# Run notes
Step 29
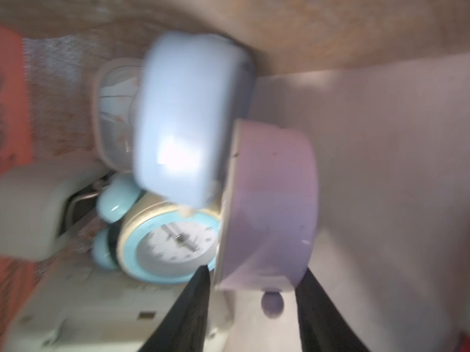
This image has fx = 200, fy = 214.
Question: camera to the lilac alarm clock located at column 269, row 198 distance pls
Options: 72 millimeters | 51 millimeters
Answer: 72 millimeters

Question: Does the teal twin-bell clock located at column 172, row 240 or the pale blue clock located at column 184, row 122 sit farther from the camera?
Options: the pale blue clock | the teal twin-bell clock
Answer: the teal twin-bell clock

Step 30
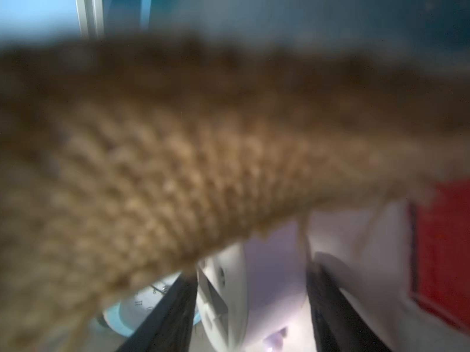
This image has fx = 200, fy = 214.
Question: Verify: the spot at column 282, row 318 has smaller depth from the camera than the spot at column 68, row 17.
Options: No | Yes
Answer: Yes

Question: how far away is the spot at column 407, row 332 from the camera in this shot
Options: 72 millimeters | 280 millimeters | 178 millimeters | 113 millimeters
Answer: 72 millimeters

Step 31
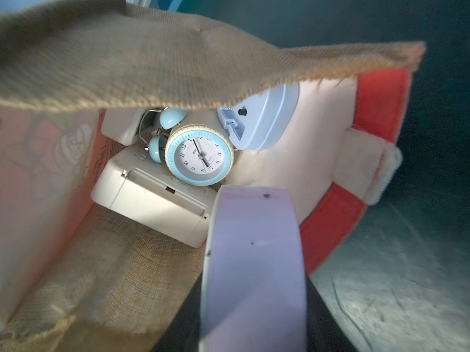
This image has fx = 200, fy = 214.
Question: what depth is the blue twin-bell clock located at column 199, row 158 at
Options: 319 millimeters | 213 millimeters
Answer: 213 millimeters

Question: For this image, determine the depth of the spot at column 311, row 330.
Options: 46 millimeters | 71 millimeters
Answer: 71 millimeters

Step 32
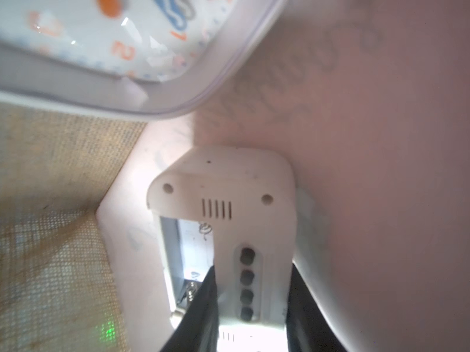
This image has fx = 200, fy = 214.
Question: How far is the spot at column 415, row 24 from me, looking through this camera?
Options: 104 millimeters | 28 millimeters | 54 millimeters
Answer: 54 millimeters

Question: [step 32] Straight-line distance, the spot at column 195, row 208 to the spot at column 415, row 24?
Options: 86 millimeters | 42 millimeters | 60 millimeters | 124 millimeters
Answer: 86 millimeters

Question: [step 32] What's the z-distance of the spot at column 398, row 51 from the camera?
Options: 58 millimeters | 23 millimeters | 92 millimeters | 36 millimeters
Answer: 58 millimeters

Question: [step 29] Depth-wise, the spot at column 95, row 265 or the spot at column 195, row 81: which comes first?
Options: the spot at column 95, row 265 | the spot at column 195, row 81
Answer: the spot at column 195, row 81

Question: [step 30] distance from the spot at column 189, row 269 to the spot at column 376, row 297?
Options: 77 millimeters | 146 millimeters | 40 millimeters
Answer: 77 millimeters

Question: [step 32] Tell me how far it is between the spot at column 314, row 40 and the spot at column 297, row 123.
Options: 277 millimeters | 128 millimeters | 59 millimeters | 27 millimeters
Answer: 27 millimeters

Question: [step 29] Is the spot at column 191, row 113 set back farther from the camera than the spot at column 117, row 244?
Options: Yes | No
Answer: No

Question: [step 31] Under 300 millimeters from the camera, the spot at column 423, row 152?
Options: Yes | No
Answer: Yes

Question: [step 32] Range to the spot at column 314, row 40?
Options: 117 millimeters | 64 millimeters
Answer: 64 millimeters

